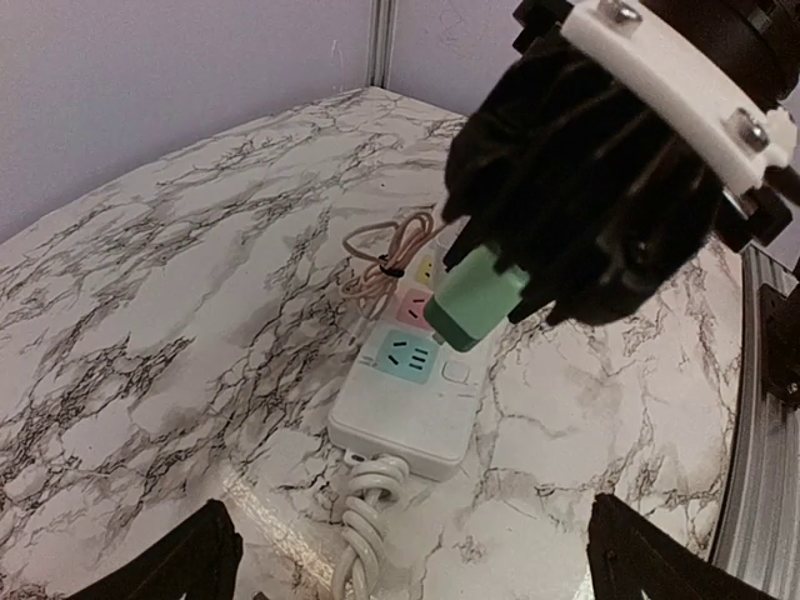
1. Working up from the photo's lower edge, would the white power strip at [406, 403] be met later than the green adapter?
No
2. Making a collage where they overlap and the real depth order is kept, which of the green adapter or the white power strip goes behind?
The white power strip
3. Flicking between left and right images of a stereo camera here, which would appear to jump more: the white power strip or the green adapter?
The green adapter
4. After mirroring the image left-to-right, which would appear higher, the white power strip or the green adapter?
The green adapter
